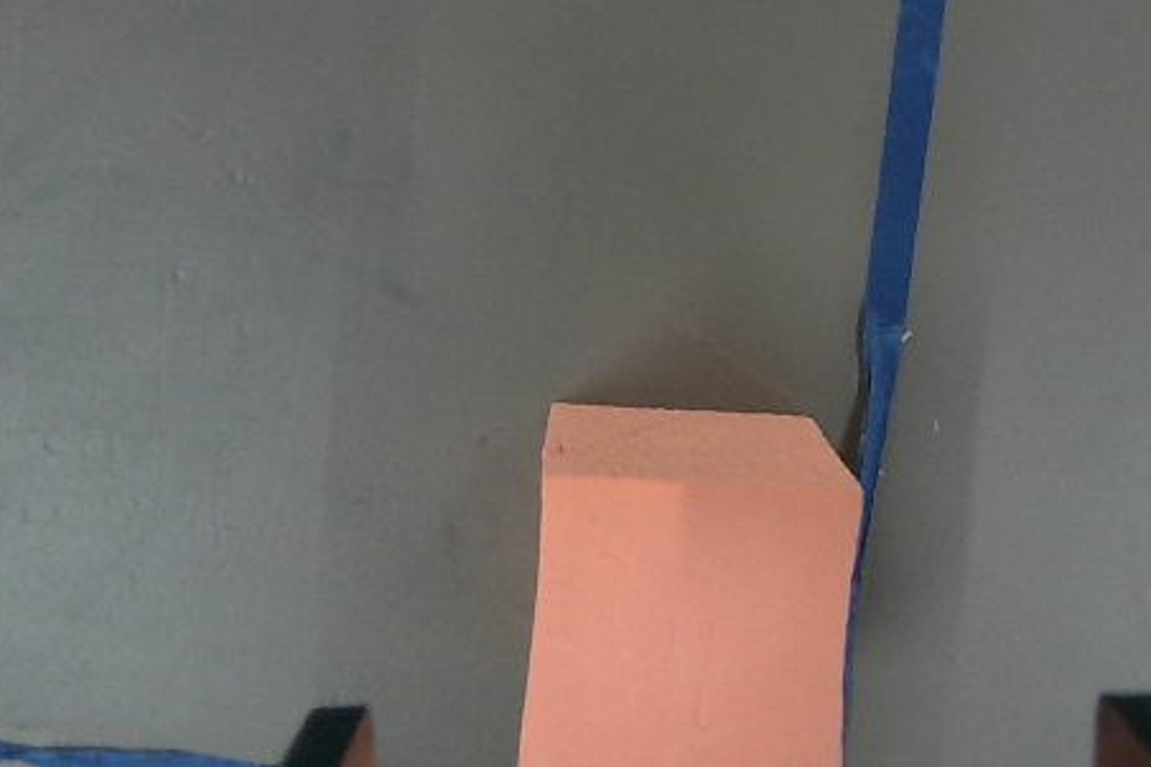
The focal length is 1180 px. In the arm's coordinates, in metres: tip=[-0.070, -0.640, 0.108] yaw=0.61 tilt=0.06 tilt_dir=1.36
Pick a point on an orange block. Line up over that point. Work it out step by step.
Orange block: pixel (699, 528)
Spot straight below the gripper: (698, 611)
Error right in the picture: about 0.001 m
Error up in the picture: about 0.015 m
Picture right, in the arm's axes = (cos(yaw), sin(yaw)) = (cos(0.61), sin(0.61)) = (0.820, 0.573)
Picture up, in the arm's axes = (-sin(yaw), cos(yaw)) = (-0.573, 0.820)
Move = error right * picture right + error up * picture up = 0.001 * (0.820, 0.573) + 0.015 * (-0.573, 0.820) = (-0.008, 0.013) m
Goal = tip + move = (-0.070, -0.640) + (-0.008, 0.013) = (-0.078, -0.627) m
Length of the move = sqrt((-0.008)^2 + 0.013^2) = 0.015 m
Lined up before moving (within 0.02 m)? 0.015 < 0.02, so yes
